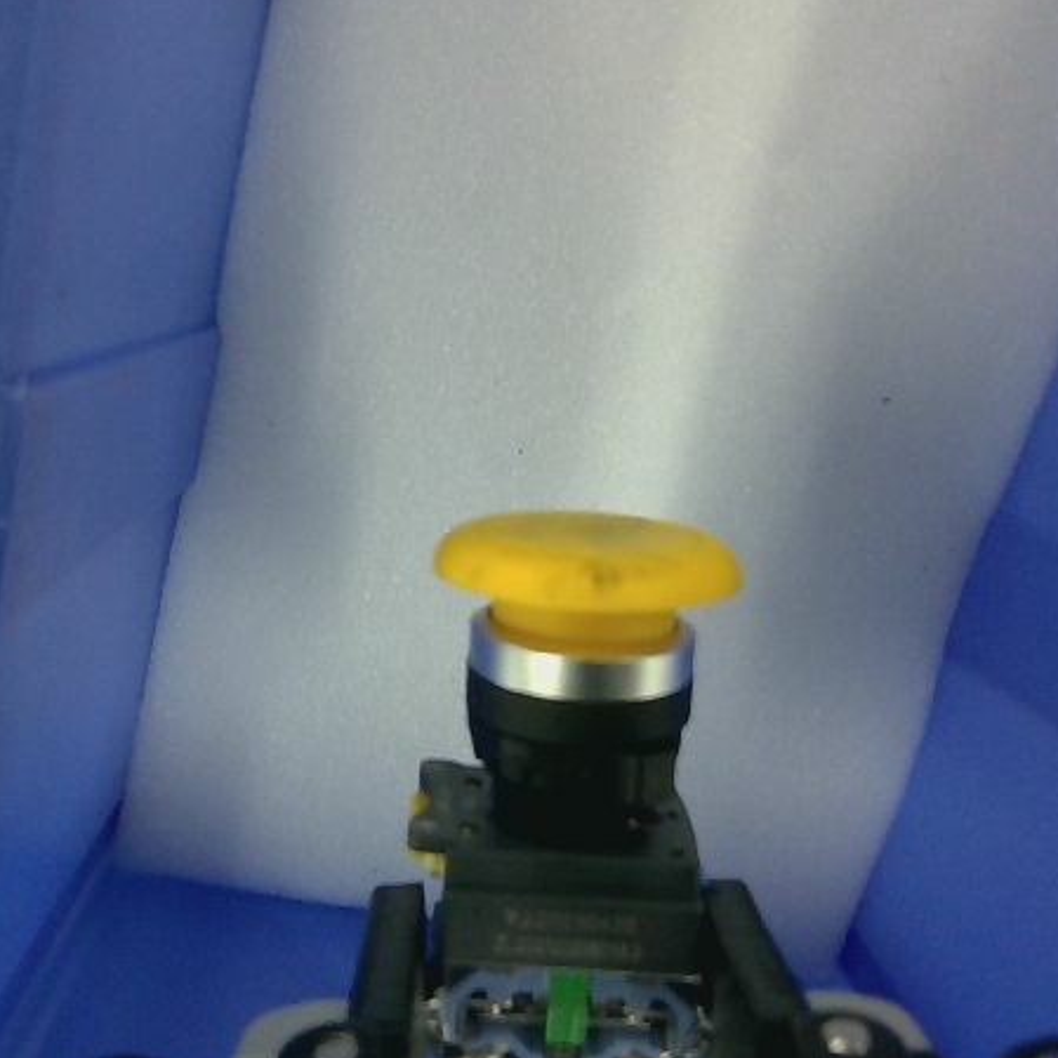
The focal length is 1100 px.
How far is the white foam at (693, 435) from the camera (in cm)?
23.7
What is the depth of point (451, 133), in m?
0.22
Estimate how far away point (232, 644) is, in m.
0.24
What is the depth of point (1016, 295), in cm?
23.0
